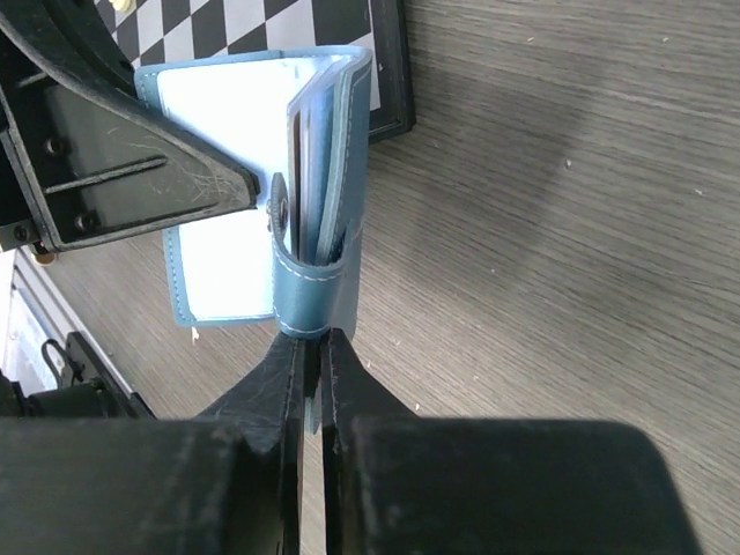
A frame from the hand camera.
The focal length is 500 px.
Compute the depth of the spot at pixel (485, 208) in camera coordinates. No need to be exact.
9 in.
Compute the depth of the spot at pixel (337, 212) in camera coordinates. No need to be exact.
4 in.
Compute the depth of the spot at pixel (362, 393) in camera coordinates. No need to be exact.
4 in.
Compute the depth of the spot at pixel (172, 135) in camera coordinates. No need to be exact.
7 in.
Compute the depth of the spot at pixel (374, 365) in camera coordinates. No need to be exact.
11 in.
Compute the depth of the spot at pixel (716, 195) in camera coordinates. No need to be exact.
7 in.
